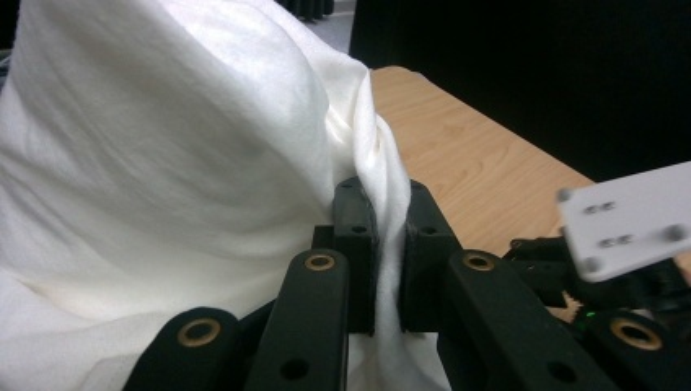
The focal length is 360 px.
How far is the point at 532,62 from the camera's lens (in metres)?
1.11

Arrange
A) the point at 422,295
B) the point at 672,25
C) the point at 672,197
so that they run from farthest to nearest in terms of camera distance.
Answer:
the point at 672,25 → the point at 672,197 → the point at 422,295

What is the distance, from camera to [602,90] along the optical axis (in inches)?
39.39

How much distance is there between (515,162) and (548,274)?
10.50 inches

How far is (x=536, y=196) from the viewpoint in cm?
40.7

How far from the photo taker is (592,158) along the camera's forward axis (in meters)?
1.07

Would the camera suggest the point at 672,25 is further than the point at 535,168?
Yes

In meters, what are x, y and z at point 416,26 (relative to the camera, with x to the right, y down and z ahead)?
(0.266, -0.636, 1.324)

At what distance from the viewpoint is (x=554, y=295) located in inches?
8.69

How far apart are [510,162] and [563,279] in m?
0.27

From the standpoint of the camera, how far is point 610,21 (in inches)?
37.01

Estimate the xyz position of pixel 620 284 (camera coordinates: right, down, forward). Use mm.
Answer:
(140, 45, 178)

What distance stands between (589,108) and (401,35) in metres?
0.71

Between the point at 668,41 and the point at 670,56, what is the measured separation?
3.6cm

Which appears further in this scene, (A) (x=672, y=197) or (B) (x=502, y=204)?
(B) (x=502, y=204)

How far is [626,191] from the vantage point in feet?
0.55

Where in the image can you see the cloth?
[163, 163]

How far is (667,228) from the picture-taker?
15.0 cm
